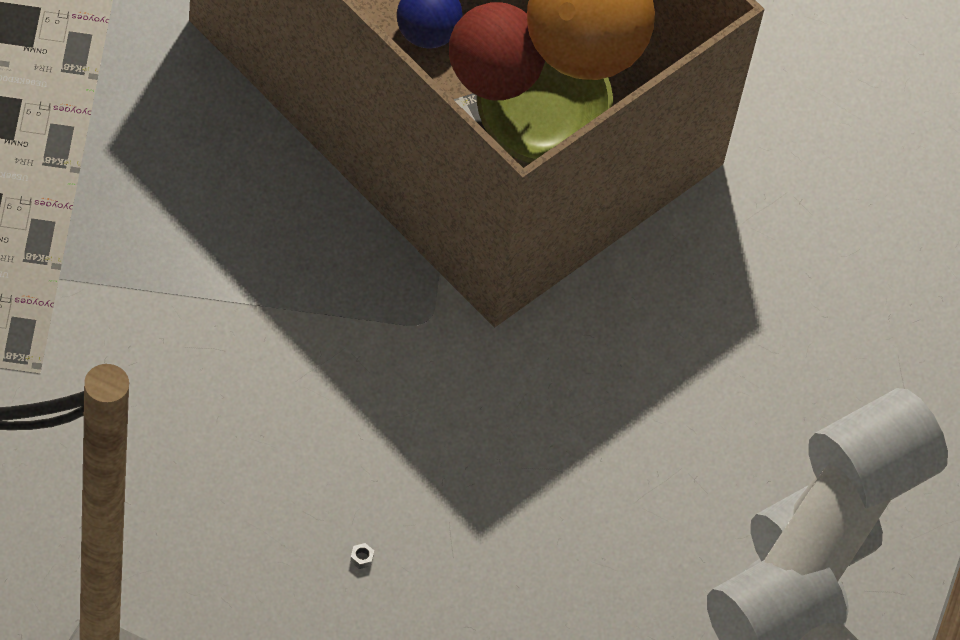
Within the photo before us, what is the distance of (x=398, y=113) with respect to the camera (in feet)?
7.859

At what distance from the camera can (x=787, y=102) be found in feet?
8.435

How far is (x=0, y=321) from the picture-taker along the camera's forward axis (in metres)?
2.426

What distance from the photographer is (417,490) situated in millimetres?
2392

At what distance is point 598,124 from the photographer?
2339mm

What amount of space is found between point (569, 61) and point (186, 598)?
0.400 metres

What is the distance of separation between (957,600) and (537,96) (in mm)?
1100

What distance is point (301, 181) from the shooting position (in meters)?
2.502

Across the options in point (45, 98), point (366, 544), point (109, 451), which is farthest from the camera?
point (45, 98)

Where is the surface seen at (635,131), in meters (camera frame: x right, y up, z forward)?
(0.095, 0.115, 2.389)

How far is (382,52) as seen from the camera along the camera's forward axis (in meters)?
2.366

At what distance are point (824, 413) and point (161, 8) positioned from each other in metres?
0.510

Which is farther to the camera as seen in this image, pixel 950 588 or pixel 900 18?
pixel 900 18

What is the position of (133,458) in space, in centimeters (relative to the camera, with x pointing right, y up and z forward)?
(-21.0, -8.4, 238.5)

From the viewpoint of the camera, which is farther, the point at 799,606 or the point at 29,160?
the point at 29,160

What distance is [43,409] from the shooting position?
201.3 centimetres

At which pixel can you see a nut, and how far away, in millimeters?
[365, 550], 2362 millimeters

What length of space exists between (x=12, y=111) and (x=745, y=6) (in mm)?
477
